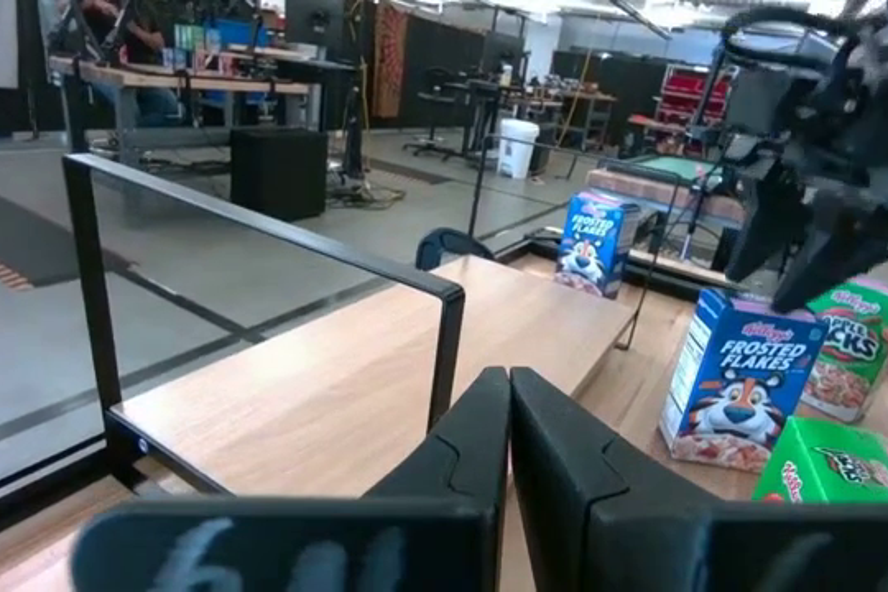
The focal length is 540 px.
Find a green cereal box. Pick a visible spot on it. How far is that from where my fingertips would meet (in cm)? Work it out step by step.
Where the fingertips would meet: at (515, 394), depth ~ 11.0 cm
Green cereal box: at (865, 309), depth ~ 44.8 cm
Forward = object depth - fingertip depth = 44.8 - 11.0 = 33.8 cm
Right of the fingertips ~ 32.9 cm
Down from the fingertips ~ -1.2 cm
Straight-line distance = sqrt(forward**2 + right**2 + down**2) = sqrt(33.8**2 + 32.9**2 + (-1.2)**2) = 47.2 cm
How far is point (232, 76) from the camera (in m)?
3.48
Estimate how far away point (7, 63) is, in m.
3.81
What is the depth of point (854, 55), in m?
0.30
